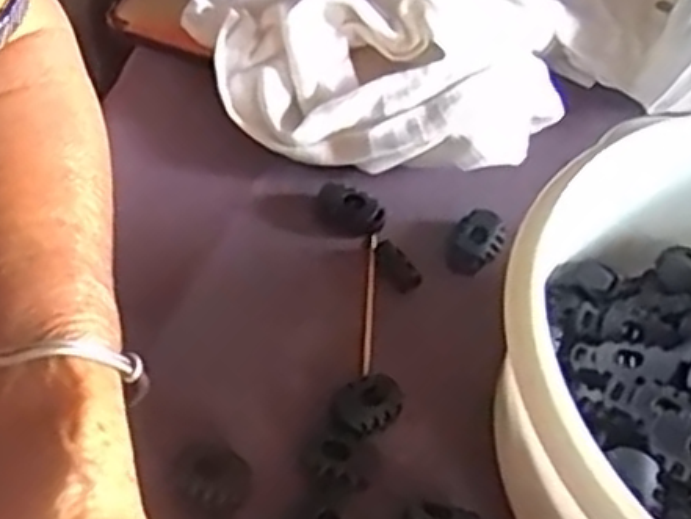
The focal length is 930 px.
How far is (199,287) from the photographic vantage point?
313 millimetres

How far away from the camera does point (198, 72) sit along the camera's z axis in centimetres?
37.3

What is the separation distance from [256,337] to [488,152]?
0.112m

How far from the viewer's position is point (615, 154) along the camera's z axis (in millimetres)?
275

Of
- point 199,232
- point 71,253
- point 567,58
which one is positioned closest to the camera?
point 71,253

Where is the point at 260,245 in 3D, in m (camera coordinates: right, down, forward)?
(-0.030, -0.005, 0.330)

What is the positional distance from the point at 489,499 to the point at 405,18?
170 millimetres

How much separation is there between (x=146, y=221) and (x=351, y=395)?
9.5cm

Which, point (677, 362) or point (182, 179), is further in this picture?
point (182, 179)

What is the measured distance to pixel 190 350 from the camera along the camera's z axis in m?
0.299

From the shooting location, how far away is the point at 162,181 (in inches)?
13.19

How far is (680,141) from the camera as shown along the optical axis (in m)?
0.285

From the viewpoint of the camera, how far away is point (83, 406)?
0.733ft

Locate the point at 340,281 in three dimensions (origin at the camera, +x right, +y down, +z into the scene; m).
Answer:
(-0.002, 0.007, 0.326)

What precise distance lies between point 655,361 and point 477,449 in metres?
0.058

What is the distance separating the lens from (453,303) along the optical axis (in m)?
0.327

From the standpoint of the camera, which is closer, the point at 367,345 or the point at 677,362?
the point at 677,362

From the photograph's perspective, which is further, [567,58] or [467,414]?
[567,58]

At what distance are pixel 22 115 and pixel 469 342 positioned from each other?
16.4cm

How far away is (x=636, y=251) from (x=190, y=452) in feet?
0.523

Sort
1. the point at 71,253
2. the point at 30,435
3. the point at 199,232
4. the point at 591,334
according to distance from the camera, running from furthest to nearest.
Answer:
the point at 199,232, the point at 591,334, the point at 71,253, the point at 30,435

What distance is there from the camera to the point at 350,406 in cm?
28.9

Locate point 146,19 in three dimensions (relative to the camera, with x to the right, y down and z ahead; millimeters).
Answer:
(-84, -101, 379)
